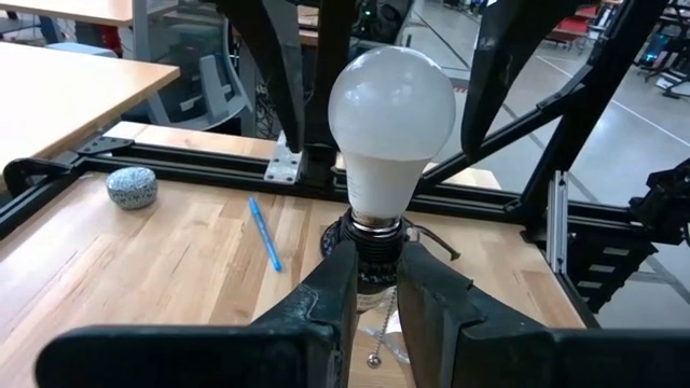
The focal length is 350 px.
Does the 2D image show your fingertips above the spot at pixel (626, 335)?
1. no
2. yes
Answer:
2. yes
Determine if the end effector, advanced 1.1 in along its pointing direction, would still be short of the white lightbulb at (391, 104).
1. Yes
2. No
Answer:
1. Yes
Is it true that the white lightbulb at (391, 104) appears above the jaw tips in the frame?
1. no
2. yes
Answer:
2. yes
